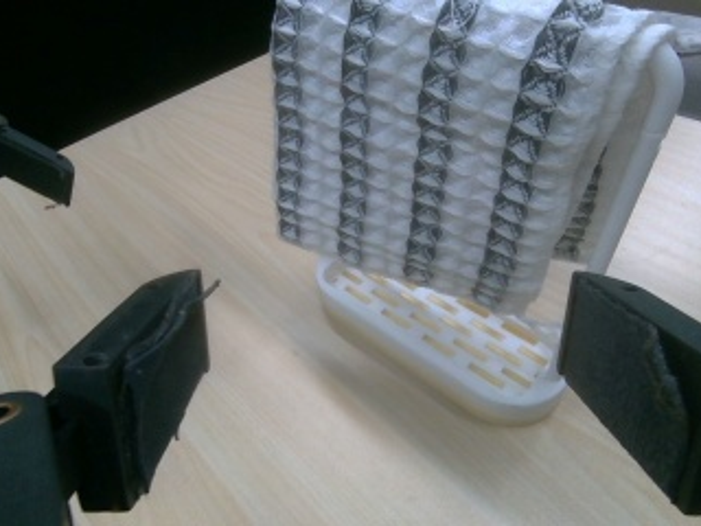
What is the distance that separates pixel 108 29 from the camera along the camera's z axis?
91.8cm

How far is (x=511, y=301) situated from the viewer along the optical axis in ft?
0.726

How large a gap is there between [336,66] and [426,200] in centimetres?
6.6

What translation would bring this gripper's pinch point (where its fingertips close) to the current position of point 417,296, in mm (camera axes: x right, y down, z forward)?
(36, 15, 193)

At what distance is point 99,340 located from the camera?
68mm

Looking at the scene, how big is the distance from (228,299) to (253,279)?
0.023 meters

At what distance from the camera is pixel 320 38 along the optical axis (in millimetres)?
187

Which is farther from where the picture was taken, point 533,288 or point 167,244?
point 167,244

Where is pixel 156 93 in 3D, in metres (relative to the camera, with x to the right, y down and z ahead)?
(-0.440, -0.385, 1.065)

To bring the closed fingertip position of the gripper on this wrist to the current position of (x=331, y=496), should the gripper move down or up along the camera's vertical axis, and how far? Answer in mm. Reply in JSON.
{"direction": "down", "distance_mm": 111}

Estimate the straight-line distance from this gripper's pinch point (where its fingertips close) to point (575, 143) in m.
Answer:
0.086

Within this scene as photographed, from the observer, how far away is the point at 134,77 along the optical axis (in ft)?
3.291

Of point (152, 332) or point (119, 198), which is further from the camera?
point (119, 198)

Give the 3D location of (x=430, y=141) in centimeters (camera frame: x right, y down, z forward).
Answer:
(3.1, -4.8, 18.8)

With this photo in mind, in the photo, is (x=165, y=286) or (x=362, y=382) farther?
(x=362, y=382)

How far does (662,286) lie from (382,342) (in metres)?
0.186

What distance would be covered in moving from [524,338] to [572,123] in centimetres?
16.0

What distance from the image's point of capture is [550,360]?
25.1 cm

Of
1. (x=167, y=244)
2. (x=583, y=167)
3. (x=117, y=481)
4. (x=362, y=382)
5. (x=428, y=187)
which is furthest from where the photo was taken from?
(x=167, y=244)

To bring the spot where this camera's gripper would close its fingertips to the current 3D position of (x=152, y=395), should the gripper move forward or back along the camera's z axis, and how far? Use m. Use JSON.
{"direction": "back", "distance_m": 0.043}

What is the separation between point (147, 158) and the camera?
47.3 cm

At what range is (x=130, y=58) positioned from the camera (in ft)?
3.206

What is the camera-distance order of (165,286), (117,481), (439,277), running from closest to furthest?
(117,481) < (165,286) < (439,277)

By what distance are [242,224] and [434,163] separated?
0.765ft

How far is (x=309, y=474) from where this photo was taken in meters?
0.247

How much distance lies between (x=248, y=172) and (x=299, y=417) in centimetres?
25.1

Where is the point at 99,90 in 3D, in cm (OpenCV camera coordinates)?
(-50.8, -34.8, 94.6)
